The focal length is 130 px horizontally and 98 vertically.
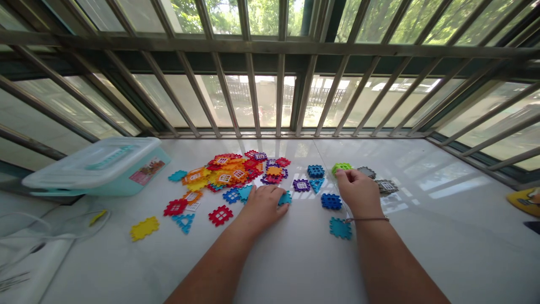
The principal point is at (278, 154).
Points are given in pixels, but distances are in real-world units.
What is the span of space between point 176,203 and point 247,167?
0.244 meters

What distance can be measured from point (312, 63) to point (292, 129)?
0.342 m

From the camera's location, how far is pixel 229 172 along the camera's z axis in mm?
436

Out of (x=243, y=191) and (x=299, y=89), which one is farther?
(x=299, y=89)

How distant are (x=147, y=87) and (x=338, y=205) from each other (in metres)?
2.201

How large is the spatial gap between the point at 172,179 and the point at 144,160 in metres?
0.112

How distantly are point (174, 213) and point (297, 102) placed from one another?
66.1cm

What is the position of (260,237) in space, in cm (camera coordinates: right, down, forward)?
(-3.6, 22.0, 26.1)

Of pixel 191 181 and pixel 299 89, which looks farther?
pixel 299 89

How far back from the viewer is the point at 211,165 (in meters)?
0.472

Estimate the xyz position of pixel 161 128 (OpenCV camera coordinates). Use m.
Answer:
(-0.629, -0.181, 0.703)

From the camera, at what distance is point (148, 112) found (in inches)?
24.46

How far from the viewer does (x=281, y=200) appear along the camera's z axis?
38.9 cm

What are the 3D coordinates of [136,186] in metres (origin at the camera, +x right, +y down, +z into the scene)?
(-0.439, 0.133, 0.405)

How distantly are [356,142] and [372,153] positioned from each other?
0.668 feet

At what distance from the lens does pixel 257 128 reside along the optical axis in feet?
2.021

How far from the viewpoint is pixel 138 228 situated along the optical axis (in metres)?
0.327

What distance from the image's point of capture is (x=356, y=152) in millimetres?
814

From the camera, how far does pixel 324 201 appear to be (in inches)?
15.07

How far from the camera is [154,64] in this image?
39.4 centimetres
